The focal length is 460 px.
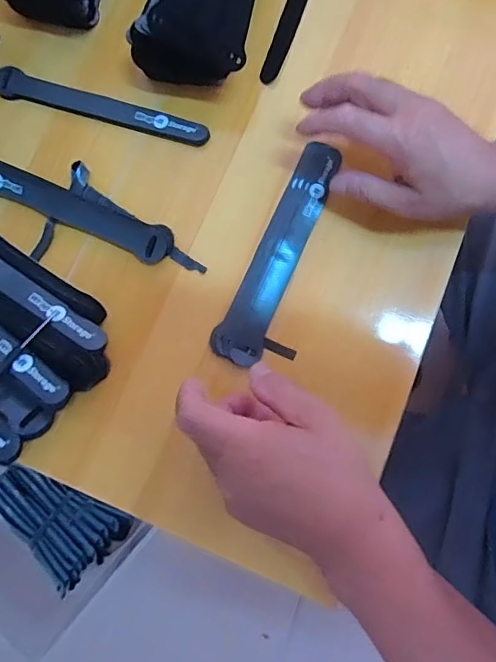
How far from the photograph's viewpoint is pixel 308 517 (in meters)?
0.280

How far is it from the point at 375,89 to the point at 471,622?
0.340 meters

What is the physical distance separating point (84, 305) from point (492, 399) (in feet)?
1.337

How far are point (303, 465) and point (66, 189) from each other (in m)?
0.301

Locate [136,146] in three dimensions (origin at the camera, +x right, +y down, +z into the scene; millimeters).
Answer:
(-100, -170, 412)

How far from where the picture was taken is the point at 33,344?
0.363 meters

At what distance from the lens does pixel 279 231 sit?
39.1cm

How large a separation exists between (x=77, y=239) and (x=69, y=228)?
0.040ft

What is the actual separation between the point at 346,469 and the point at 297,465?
0.100 ft

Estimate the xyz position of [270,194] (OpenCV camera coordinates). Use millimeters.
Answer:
(21, -122, 393)

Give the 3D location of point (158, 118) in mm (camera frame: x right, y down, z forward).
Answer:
(-79, -190, 396)

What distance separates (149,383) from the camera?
1.308ft

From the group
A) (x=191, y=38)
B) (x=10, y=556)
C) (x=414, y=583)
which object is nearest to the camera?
(x=414, y=583)

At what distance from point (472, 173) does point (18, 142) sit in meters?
0.389

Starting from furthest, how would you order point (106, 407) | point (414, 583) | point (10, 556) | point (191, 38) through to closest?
point (10, 556)
point (106, 407)
point (191, 38)
point (414, 583)

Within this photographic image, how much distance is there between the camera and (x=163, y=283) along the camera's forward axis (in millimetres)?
406

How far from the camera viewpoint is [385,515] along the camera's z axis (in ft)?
0.921

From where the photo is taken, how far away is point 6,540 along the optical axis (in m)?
0.868

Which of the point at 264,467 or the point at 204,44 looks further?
the point at 204,44

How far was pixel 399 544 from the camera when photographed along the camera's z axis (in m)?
0.275

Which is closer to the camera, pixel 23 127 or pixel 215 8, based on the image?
pixel 215 8

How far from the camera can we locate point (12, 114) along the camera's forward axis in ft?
1.377

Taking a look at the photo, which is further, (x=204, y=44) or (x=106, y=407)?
(x=106, y=407)
